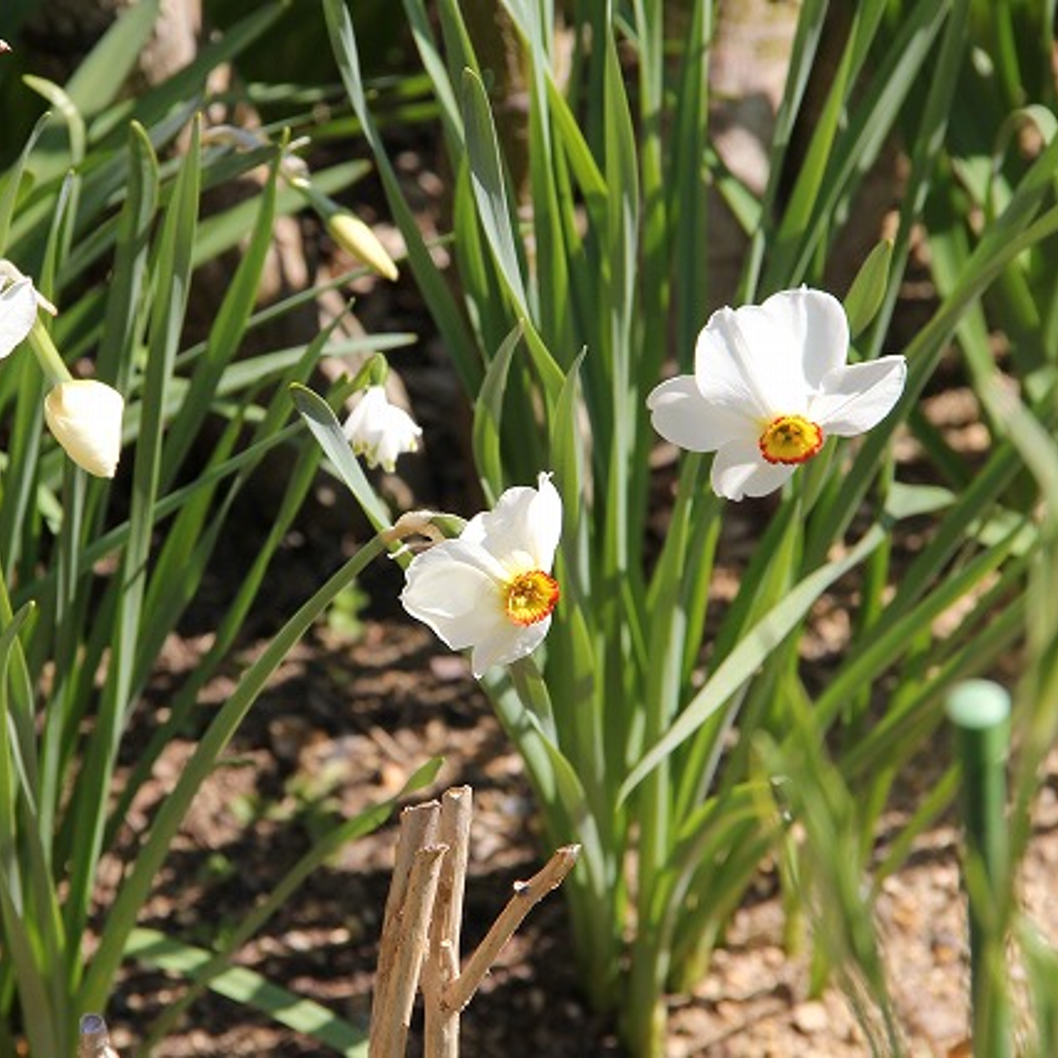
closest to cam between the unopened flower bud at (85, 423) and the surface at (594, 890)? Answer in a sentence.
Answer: The unopened flower bud at (85, 423) is closest.
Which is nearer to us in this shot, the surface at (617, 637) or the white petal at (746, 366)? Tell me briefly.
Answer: The white petal at (746, 366), I think.
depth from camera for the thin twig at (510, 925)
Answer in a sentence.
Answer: It's 25.6 inches away.
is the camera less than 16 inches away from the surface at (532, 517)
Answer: Nope
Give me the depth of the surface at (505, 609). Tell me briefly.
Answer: Somewhere near 26.4 inches.
